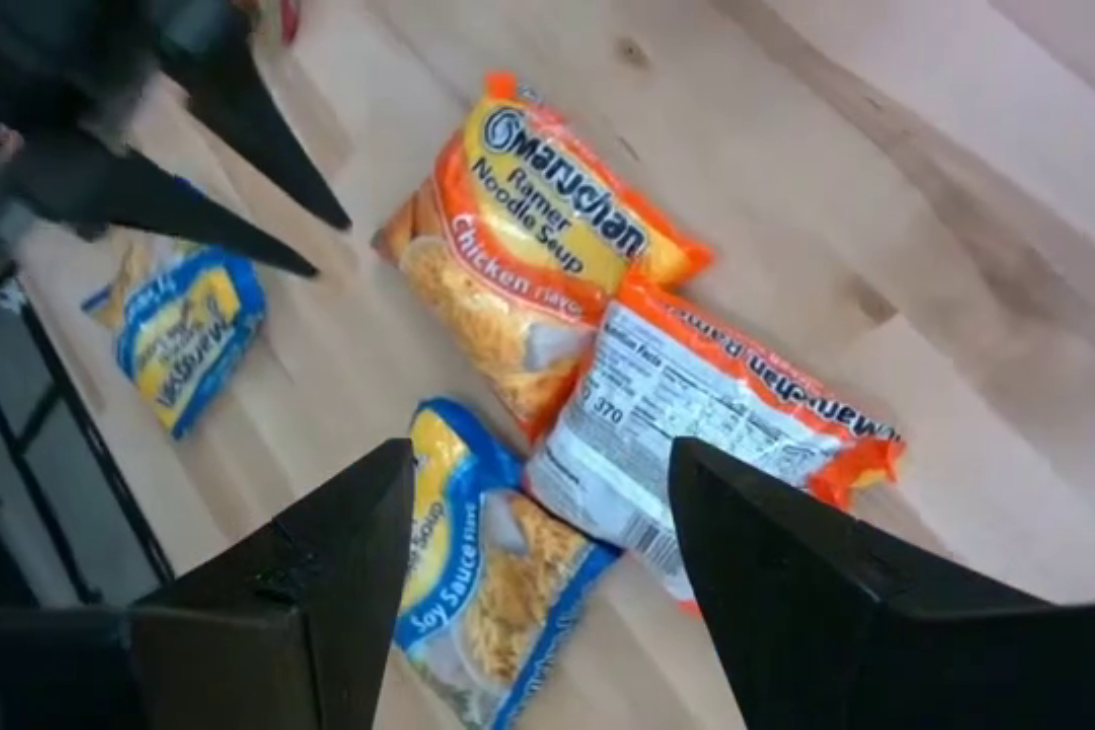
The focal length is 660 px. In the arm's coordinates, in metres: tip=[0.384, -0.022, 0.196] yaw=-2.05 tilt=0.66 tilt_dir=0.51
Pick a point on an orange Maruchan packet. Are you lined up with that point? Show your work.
Orange Maruchan packet: pixel (514, 240)
Where the gripper would land if lowered vertically: (754, 409)
Gap right in the picture ≈ -0.099 m
Gap up in the picture ≈ 0.068 m
Picture right, in the arm's axes = (cos(yaw), sin(yaw)) = (cos(-2.05), sin(-2.05)) = (-0.461, -0.887)
Picture up, in the arm's axes = (-sin(yaw), cos(yaw)) = (0.887, -0.461)
Move = gap right · picture right + gap up · picture up = -0.099 · (-0.461, -0.887) + 0.068 · (0.887, -0.461) = (0.106, 0.056) m
Goal = tip + move = (0.384, -0.022) + (0.106, 0.056) = (0.490, 0.034) m
Distance to move = √(0.106² + 0.056²) = 0.120 m
Lined up (within 0.02 m)? 0.120 ≥ 0.02, so no
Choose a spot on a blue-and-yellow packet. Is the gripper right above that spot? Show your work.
Blue-and-yellow packet: pixel (181, 305)
Where the gripper would land if lowered vertically: (754, 409)
Gap right in the picture ≈ -0.328 m
Gap up in the picture ≈ 0.048 m
Picture right, in the arm's axes = (cos(yaw), sin(yaw)) = (cos(-2.05), sin(-2.05)) = (-0.461, -0.887)
Picture up, in the arm's axes = (-sin(yaw), cos(yaw)) = (0.887, -0.461)
Move = gap right · picture right + gap up · picture up = -0.328 · (-0.461, -0.887) + 0.048 · (0.887, -0.461) = (0.194, 0.269) m
Goal = tip + move = (0.384, -0.022) + (0.194, 0.269) = (0.578, 0.247) m
Distance to move = √(0.194² + 0.269²) = 0.332 m
Lined up (within 0.02 m)? 0.332 ≥ 0.02, so no
